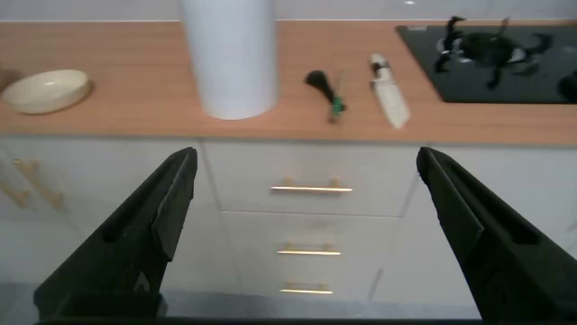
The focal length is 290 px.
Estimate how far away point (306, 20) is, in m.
0.815
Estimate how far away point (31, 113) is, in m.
0.476
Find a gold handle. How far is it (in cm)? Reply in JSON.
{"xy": [27, 168], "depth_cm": 54.9}
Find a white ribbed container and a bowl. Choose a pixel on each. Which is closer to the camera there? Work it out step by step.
White ribbed container: pixel (229, 25), depth ≈ 37.1 cm
Bowl: pixel (29, 90), depth ≈ 52.7 cm
Comparison: 37.1 < 52.7
Closer: white ribbed container
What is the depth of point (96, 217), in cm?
64.7
